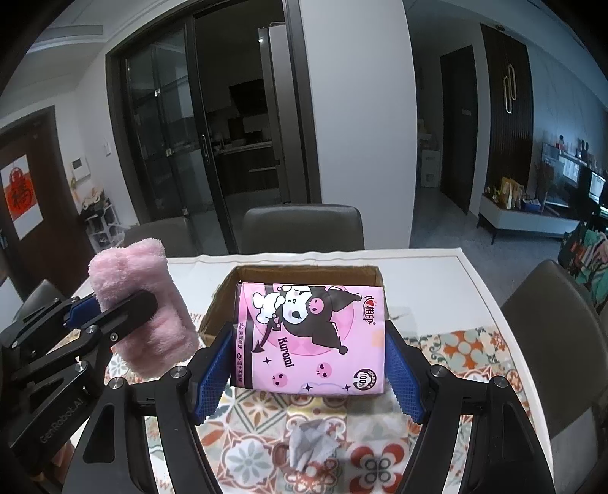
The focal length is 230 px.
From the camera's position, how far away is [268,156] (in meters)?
3.094

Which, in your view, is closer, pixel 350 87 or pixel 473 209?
pixel 350 87

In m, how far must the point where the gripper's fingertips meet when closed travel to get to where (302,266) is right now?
0.235

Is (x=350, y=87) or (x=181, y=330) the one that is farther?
(x=350, y=87)

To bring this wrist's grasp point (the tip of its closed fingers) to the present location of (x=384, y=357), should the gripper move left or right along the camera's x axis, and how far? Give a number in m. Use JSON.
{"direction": "right", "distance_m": 0.033}

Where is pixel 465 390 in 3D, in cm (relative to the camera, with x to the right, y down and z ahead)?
(5.8, 4.7, 6.1)

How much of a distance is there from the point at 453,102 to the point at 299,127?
2.466 m

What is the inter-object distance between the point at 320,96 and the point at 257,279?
1149 mm

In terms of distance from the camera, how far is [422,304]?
1.495 feet

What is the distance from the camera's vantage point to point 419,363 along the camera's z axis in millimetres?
77

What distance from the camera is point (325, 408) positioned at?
308 millimetres

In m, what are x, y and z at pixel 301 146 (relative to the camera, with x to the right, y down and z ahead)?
(-0.034, -0.704, 1.309)

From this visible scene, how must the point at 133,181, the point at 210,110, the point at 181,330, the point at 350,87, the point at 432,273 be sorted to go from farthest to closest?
the point at 210,110 > the point at 133,181 > the point at 350,87 > the point at 432,273 > the point at 181,330

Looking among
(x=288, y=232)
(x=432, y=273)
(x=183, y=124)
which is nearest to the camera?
(x=432, y=273)

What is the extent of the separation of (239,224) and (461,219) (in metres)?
2.592

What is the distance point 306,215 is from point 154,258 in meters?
0.574

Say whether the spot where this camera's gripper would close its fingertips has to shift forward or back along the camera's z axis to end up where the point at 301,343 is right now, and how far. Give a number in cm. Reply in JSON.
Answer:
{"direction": "back", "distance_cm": 3.1}

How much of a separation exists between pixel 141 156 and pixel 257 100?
2.163 metres

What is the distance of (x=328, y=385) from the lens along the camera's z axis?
0.091 m

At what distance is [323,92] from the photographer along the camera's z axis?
3.373 ft

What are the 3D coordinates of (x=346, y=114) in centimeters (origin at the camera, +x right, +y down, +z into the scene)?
(21.3, -80.9, 108.9)

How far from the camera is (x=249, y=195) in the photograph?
3.310 m

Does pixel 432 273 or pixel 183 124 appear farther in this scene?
pixel 183 124

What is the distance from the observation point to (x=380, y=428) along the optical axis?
0.267 meters

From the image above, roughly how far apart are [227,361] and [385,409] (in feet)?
1.013

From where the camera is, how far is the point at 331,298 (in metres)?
0.105

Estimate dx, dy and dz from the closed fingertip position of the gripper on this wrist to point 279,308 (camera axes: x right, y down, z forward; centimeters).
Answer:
(-1.4, -1.5, -2.5)
